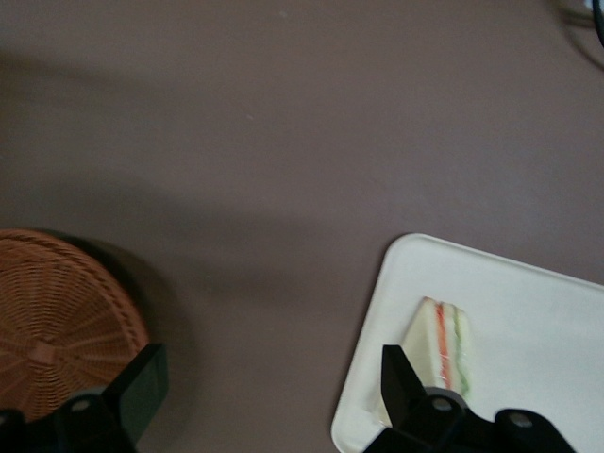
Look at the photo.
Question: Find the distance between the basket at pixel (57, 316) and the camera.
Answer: 412 mm

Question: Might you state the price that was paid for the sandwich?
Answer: The price of the sandwich cannot be determined from the photograph.

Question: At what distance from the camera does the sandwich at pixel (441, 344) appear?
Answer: 393 mm

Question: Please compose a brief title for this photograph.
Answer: Gripper Above a Sandwich

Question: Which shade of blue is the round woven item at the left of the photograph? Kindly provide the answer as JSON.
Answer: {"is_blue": false, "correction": "The round woven item is not blue; it is reddish-brown."}

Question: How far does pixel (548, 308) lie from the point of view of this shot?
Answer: 385 mm

